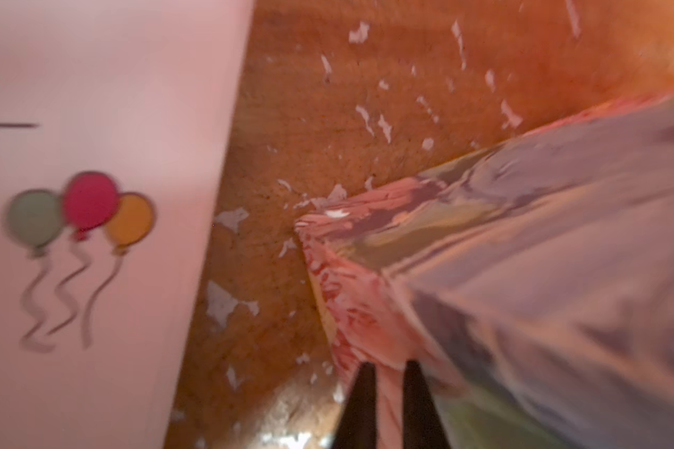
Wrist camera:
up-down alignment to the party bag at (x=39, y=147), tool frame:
60 mm up
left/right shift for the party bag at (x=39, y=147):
73 mm to the left
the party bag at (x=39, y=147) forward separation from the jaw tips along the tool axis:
7 mm
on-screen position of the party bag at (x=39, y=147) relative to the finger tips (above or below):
above
